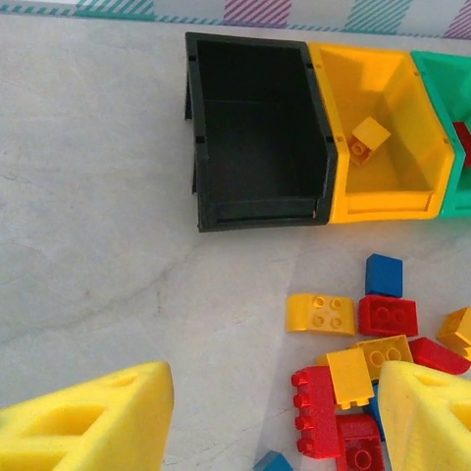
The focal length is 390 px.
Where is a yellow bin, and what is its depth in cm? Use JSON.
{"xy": [375, 83], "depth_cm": 44.1}
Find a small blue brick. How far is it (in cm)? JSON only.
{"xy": [384, 270], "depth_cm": 36.8}
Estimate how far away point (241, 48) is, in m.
0.369
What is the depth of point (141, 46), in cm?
43.8
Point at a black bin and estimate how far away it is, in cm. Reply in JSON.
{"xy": [266, 154], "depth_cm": 40.9}
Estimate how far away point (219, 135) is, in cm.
40.5
